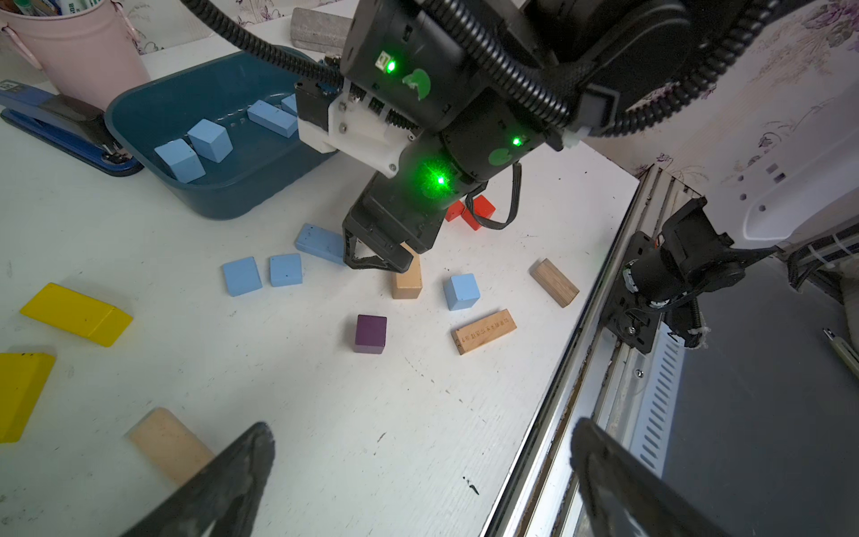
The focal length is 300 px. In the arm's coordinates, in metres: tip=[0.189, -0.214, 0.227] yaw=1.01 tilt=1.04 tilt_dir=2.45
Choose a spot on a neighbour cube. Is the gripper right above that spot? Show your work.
Neighbour cube: pixel (371, 330)
Where the gripper would land: (376, 454)
Offset right in the image ≈ -0.015 m
Offset up in the image ≈ 0.098 m
Image right, in the arm's axes = (cos(yaw), sin(yaw)) = (cos(1.01), sin(1.01)) = (0.532, 0.847)
Image up, in the arm's axes = (-sin(yaw), cos(yaw)) = (-0.847, 0.532)
Move = offset right × image right + offset up × image up = -0.015 × (0.532, 0.847) + 0.098 × (-0.847, 0.532) = (-0.091, 0.039) m
Goal = tip + move = (0.189, -0.214) + (-0.091, 0.039) = (0.098, -0.175) m
Distance to move = √((-0.091)² + 0.039²) = 0.099 m
Lined up (within 0.02 m)? 0.099 ≥ 0.02, so no
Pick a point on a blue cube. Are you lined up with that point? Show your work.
Blue cube: pixel (210, 138)
Where the gripper would land: (376, 454)
Offset right in the image ≈ -0.223 m
Offset up in the image ≈ 0.300 m
Image right, in the arm's axes = (cos(yaw), sin(yaw)) = (cos(1.01), sin(1.01)) = (0.532, 0.847)
Image up, in the arm's axes = (-sin(yaw), cos(yaw)) = (-0.847, 0.532)
Move = offset right × image right + offset up × image up = -0.223 × (0.532, 0.847) + 0.300 × (-0.847, 0.532) = (-0.373, -0.029) m
Goal = tip + move = (0.189, -0.214) + (-0.373, -0.029) = (-0.184, -0.243) m
Distance to move = √((-0.373)² + (-0.029)²) = 0.374 m
Lined up (within 0.02 m)? 0.374 ≥ 0.02, so no
